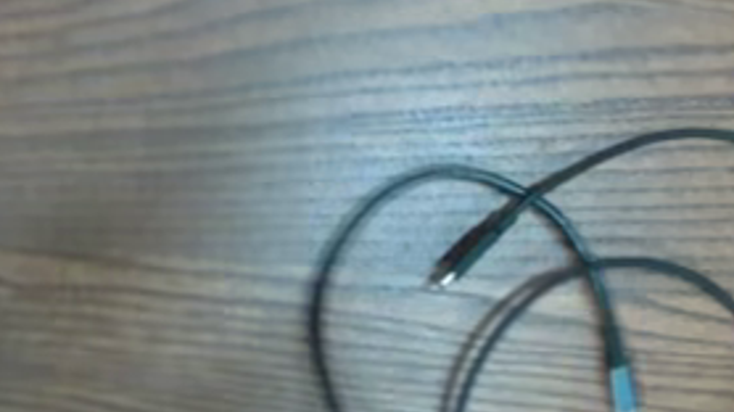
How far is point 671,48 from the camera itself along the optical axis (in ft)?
1.181

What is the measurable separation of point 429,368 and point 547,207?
82 millimetres

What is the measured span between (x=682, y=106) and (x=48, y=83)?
0.255 m

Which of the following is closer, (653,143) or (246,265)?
(246,265)

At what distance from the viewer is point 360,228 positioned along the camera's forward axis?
34.1cm

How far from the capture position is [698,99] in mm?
360

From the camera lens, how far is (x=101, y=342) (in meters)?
0.327

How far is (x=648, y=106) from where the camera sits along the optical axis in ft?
1.174

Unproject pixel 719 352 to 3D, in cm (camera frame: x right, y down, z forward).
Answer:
(15.0, 6.3, 35.8)

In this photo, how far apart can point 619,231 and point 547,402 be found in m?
0.077

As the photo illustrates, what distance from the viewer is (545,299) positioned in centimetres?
34.9

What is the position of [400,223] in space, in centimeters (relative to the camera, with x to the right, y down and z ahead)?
(1.3, 0.7, 34.3)

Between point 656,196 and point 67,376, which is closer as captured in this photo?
point 67,376

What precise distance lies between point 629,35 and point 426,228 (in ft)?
0.389

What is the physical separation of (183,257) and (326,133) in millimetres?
73

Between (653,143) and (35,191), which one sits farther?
(653,143)

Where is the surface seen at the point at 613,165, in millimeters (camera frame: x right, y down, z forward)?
(103, -17, 355)

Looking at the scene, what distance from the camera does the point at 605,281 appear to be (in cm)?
35.3

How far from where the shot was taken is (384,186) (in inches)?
13.50

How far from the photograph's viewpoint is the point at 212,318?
1.092 feet

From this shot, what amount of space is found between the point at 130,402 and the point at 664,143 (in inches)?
9.44
